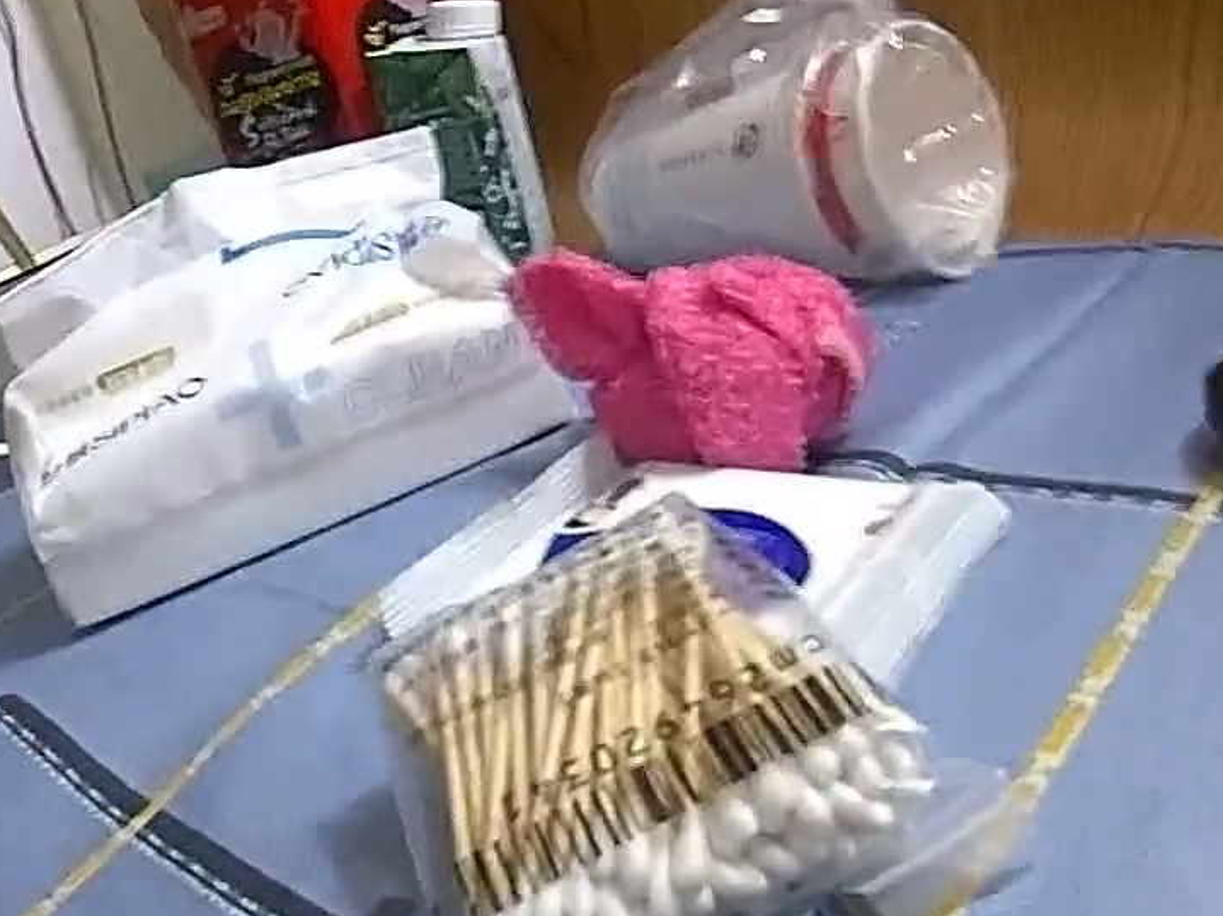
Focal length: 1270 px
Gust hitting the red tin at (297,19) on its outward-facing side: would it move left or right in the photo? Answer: right
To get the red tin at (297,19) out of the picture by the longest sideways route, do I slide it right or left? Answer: right
